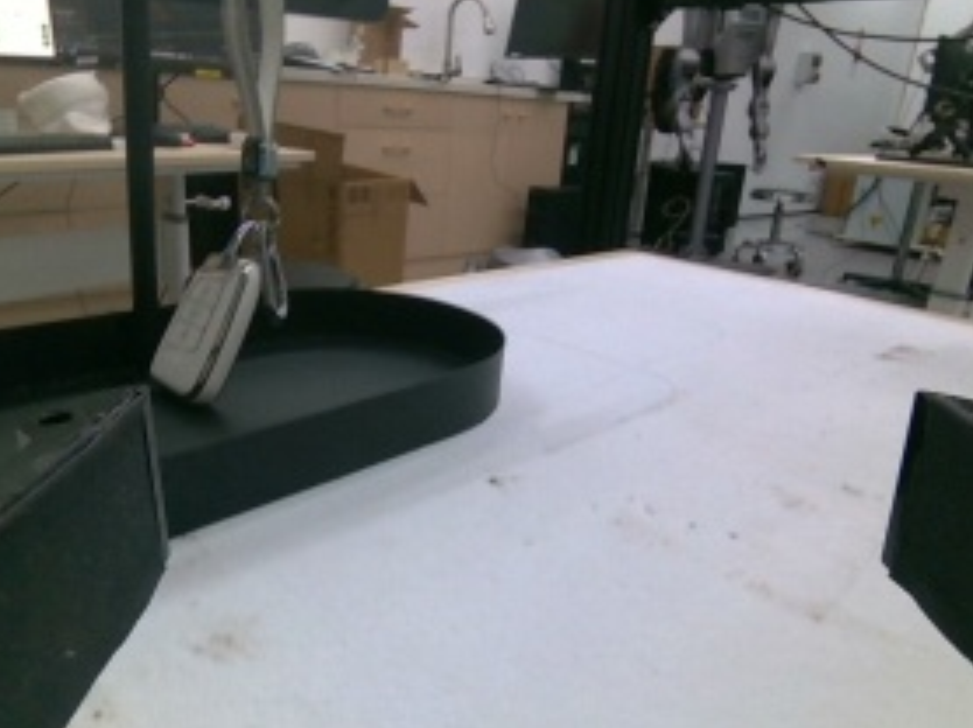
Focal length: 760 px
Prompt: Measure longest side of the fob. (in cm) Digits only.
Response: 6.4

